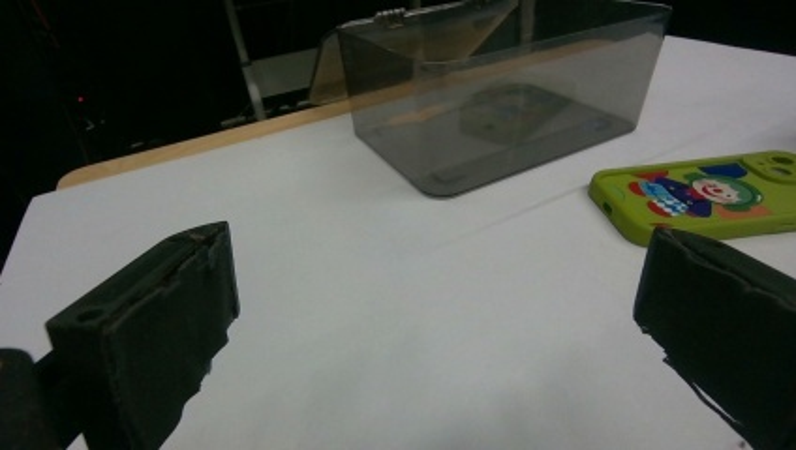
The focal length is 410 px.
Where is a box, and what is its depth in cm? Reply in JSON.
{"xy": [492, 85], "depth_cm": 26.6}
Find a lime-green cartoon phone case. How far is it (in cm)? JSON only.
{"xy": [719, 197], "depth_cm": 25.9}
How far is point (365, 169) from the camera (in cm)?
34.7
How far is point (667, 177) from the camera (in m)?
0.284
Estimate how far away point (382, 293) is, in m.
0.231
